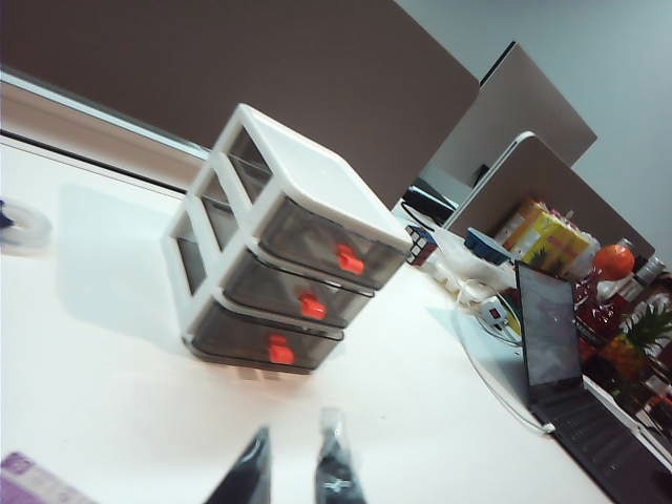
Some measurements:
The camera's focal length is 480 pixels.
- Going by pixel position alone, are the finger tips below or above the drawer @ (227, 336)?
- below
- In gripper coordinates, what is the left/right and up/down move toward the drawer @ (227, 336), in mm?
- 84mm left / 155mm down
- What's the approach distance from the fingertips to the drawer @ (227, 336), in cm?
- 22.6cm
